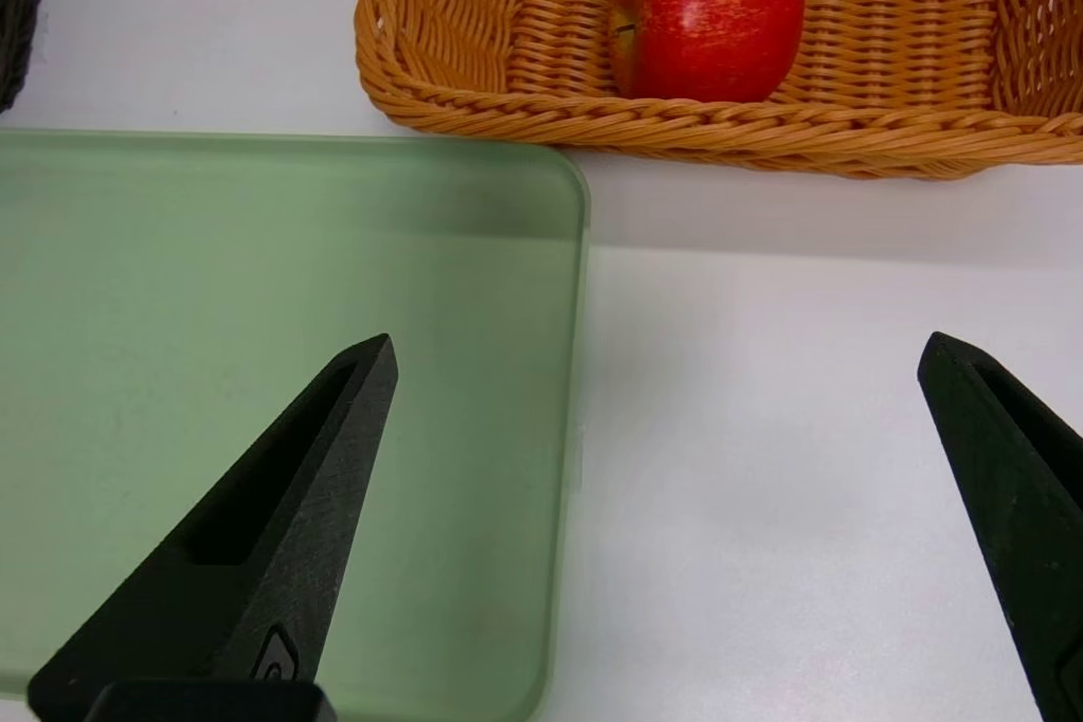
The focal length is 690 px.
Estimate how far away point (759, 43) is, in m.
0.254
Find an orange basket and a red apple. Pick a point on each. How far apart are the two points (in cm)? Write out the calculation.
Orange basket: at (941, 88), depth ≈ 31.1 cm
Red apple: at (697, 49), depth ≈ 25.0 cm
Gap across the image ≈ 12.1 cm
Depth gap = 31.1 − 25.0 = 6.1 cm
Distance = √(gap across the image² + depth gap²) = √(12.1² + 6.1²) = 13.6 cm
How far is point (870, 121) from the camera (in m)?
0.231
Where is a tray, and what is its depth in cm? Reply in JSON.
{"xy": [155, 271], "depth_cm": 33.9}
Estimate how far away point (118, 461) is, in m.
0.324
